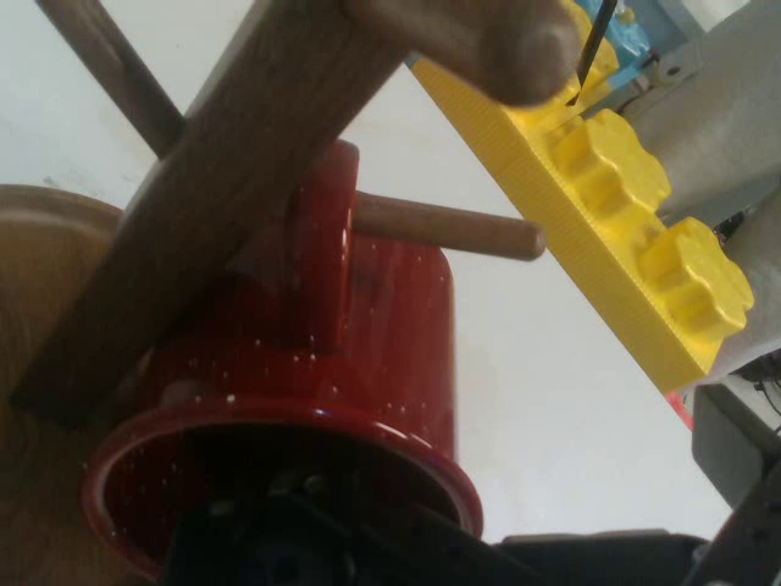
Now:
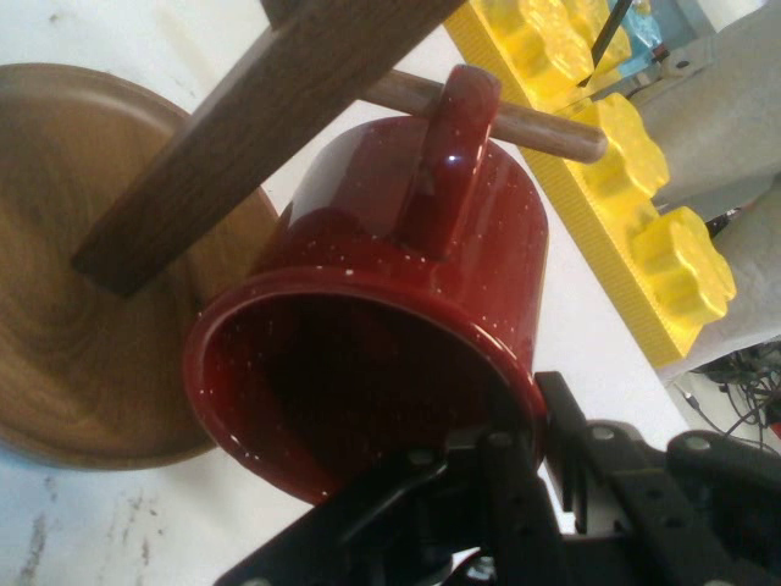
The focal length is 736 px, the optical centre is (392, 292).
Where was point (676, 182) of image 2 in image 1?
[679, 192]
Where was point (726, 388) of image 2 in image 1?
[761, 386]
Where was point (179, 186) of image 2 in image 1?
[96, 322]
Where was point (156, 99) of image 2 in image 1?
[95, 207]
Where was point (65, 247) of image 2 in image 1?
[1, 383]
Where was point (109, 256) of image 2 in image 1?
[43, 393]
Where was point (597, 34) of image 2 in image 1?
[581, 52]
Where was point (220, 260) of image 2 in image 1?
hidden
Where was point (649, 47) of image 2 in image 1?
[638, 55]
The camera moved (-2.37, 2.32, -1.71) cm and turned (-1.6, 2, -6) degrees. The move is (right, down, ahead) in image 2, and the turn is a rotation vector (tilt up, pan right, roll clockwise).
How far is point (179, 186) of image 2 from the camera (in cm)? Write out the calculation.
In image 1: (96, 322)
Lens distortion: small
Without the rotation = (96, 322) rotated by (1.6, -2, 6) degrees = (65, 269)
Shift in x = 65 - 179 = -114 px
Pixels from centre = 65 - 392 = -327 px
Depth = (focal length · move right - pixels from centre · move ahead) / shift = (736 · (-2.37) - (-327) · (-1.71)) / (-114) = (-1744.32 - 559.17) / (-114) = -2303.49 / (-114) = 20.2 cm
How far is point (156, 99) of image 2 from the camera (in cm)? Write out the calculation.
In image 1: (95, 207)
Lens distortion: small
Without the rotation = (95, 207) rotated by (1.6, -2, 6) degrees = (75, 152)
Shift in x = 75 - 156 = -81 px
Pixels from centre = 75 - 392 = -317 px
Depth = (focal length · move right - pixels from centre · move ahead) / shift = (736 · (-2.37) - (-317) · (-1.71)) / (-81) = (-1744.32 - 542.07) / (-81) = -2286.39 / (-81) = 28.2 cm
